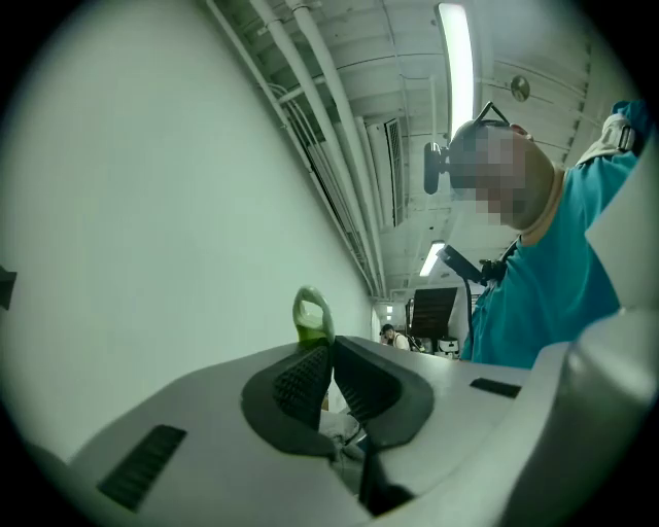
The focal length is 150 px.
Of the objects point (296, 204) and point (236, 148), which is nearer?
point (236, 148)

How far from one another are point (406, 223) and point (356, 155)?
1.419 metres

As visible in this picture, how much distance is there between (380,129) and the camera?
96.2cm

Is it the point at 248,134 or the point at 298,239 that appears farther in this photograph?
the point at 298,239

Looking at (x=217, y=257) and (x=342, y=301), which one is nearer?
(x=217, y=257)

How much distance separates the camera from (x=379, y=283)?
3.441 m

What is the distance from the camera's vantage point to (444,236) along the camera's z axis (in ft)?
6.953

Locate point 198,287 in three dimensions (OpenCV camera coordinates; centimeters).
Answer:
(-47.7, 9.2, 47.2)

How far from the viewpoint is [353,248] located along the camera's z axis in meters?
2.348

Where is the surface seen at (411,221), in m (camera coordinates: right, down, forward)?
(1.206, -0.595, 2.072)

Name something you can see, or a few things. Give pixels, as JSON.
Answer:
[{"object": "brush", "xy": [312, 316]}]

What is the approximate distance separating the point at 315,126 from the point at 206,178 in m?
0.993

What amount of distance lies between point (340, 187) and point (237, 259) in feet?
3.914

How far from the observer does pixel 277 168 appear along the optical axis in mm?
922

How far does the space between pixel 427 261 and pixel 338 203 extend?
5.922 ft

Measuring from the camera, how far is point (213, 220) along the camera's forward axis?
0.542 metres

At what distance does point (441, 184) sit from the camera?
1.462 m

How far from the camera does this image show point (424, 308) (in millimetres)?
3984
